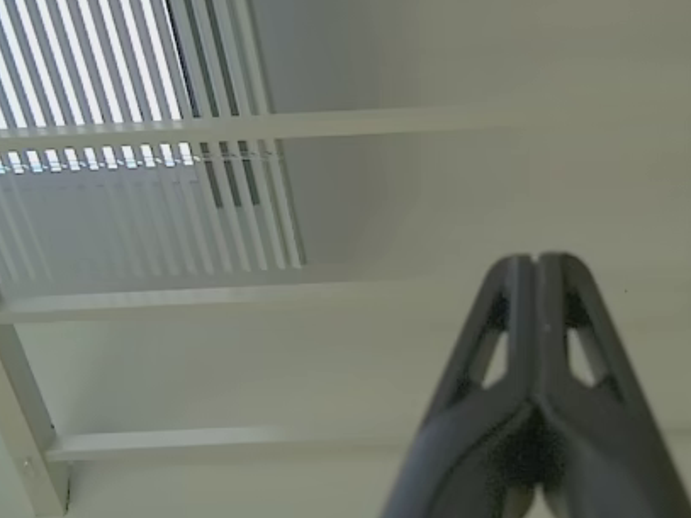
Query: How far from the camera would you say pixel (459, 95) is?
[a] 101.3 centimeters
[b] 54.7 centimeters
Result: [a]
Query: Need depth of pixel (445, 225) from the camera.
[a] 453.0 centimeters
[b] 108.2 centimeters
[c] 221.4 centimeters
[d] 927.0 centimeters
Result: [b]
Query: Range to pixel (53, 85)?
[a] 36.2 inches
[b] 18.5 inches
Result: [a]
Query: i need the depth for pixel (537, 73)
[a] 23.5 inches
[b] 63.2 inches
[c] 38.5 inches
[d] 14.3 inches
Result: [c]
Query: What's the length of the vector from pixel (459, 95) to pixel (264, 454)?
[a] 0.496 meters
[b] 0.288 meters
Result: [a]
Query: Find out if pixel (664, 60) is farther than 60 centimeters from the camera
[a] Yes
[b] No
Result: [a]
